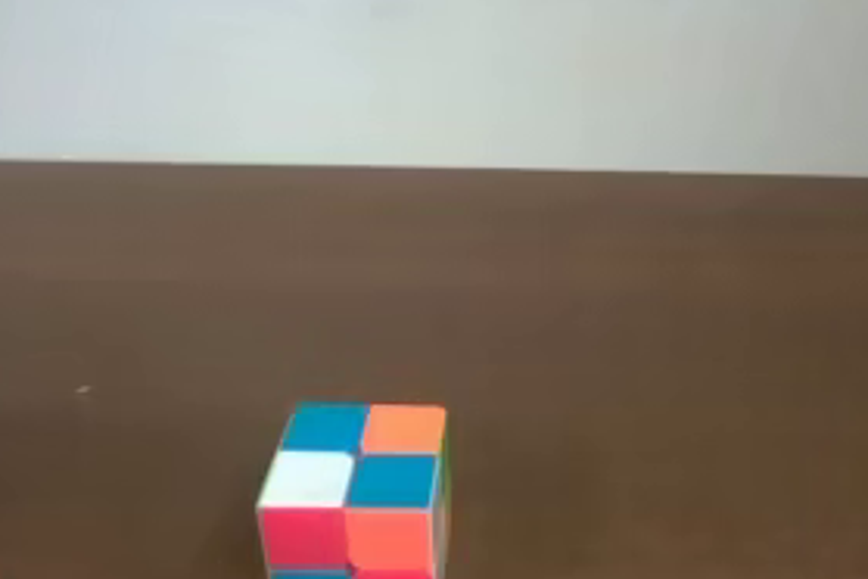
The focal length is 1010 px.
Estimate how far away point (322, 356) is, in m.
0.442
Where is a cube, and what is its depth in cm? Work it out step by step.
Pixel: (359, 484)
Opposite edges: (259, 515), (446, 515)
Apparent size = 446 - 259 = 187 px
Real size ≈ 5.3 cm
Distance from the camera = focal length * real size / apparent size = 1010 * 5.3 / 187 = 28.6 cm
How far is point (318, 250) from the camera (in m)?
0.526
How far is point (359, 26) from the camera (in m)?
0.585
